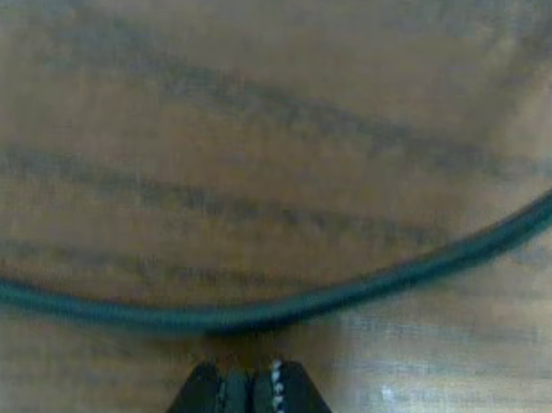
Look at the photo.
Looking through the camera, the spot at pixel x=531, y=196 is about 4 in away.
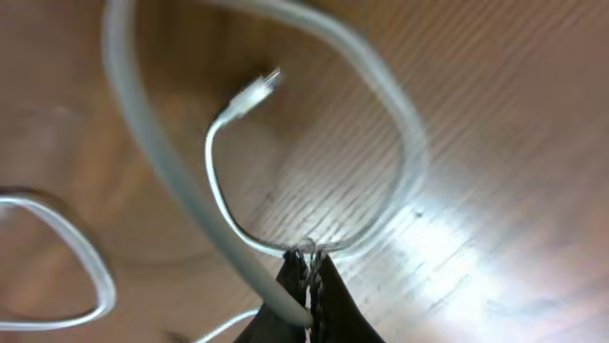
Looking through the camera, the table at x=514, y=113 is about 5 in away.
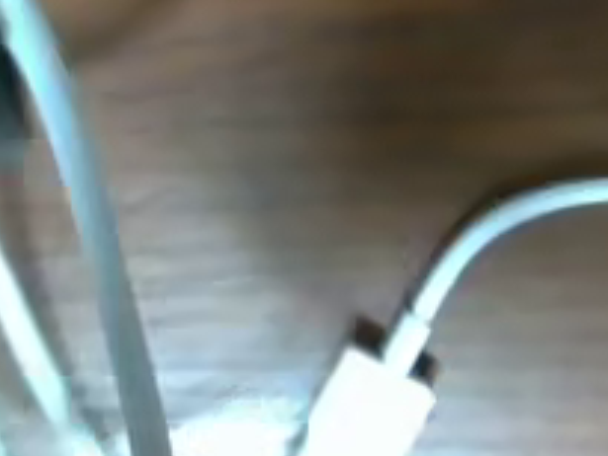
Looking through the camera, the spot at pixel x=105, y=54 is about 6 in away.
